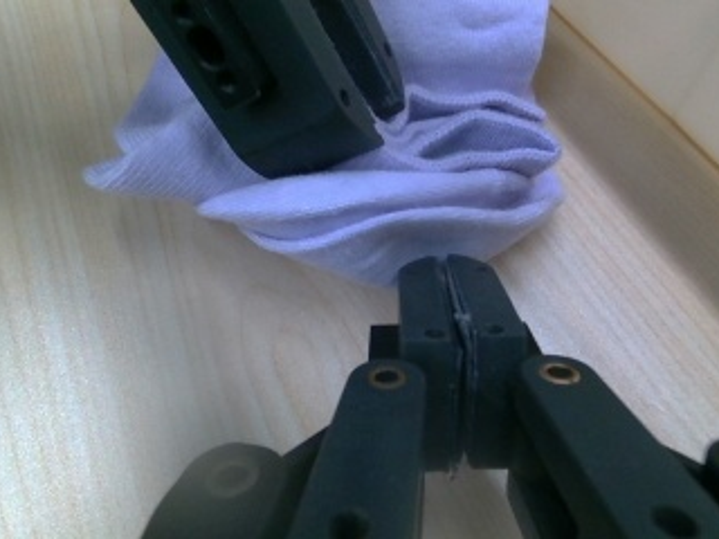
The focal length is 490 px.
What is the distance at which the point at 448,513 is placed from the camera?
9.4 cm

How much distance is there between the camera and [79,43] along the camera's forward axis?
0.539 feet

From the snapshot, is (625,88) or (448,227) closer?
(448,227)

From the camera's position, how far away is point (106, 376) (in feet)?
0.38

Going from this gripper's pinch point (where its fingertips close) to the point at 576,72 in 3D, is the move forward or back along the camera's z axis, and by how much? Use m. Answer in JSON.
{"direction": "forward", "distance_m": 0.026}

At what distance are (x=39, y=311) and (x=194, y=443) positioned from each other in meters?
0.05

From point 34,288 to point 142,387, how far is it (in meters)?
0.04

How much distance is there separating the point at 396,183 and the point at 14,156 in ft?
0.41

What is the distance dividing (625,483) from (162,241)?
0.12 metres

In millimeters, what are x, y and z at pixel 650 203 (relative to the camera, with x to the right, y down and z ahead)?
(73, -17, 117)

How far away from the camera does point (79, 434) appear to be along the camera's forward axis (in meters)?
0.11

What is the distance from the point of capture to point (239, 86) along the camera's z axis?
0.247ft

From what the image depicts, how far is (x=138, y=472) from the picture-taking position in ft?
0.35

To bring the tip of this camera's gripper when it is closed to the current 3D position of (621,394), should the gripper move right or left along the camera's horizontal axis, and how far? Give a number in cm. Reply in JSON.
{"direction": "right", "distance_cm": 3.8}

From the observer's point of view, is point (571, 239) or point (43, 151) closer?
point (571, 239)

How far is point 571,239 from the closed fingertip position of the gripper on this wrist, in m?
0.04

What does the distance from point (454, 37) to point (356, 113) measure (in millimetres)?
48

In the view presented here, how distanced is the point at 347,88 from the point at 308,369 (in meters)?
0.06

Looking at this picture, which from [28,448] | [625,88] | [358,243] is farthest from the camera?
[625,88]

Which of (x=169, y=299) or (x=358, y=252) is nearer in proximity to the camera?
(x=358, y=252)

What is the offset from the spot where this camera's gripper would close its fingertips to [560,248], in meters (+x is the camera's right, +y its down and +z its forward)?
(0.031, -0.014, 0.004)

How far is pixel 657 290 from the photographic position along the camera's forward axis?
0.353 feet

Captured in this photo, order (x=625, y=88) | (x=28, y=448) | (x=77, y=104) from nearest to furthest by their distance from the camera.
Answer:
(x=28, y=448) < (x=625, y=88) < (x=77, y=104)

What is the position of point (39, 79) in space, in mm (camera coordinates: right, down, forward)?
(-99, -59, 159)

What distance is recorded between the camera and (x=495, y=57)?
103 millimetres

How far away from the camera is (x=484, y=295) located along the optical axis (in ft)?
0.25

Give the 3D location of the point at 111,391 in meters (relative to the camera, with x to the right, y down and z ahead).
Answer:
(-0.056, 0.028, 0.114)
